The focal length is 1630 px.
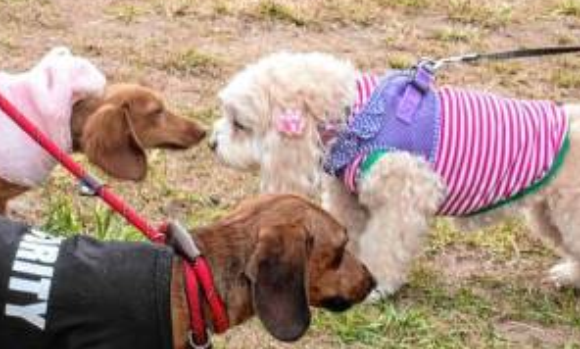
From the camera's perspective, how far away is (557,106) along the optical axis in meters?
5.25

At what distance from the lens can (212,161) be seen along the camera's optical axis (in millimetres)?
6033

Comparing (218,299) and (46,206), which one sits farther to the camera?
(46,206)

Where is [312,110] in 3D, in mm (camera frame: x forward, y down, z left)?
(5106, -198, -70)

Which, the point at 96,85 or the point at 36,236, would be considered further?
the point at 96,85

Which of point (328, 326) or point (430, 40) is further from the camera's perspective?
point (430, 40)

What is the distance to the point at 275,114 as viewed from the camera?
5.09 meters

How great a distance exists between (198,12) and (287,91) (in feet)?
8.80

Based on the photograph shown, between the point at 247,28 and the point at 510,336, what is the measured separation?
119 inches

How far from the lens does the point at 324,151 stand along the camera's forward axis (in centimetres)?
517

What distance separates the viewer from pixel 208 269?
383cm

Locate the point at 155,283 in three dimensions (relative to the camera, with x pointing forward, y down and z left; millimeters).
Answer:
(3758, 250, 309)

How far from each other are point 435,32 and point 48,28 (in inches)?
71.7

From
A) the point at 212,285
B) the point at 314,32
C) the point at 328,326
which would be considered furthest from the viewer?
the point at 314,32

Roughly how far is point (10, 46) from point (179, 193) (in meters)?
1.63

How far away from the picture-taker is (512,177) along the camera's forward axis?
5.06 metres

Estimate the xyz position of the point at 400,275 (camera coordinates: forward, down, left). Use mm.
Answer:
(5121, 317, -348)

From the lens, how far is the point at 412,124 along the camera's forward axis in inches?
200

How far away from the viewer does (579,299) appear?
208 inches

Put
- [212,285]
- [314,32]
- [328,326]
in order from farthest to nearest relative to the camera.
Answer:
[314,32] → [328,326] → [212,285]

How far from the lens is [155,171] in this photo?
232 inches

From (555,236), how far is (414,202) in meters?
0.59

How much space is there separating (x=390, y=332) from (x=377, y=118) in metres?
0.69
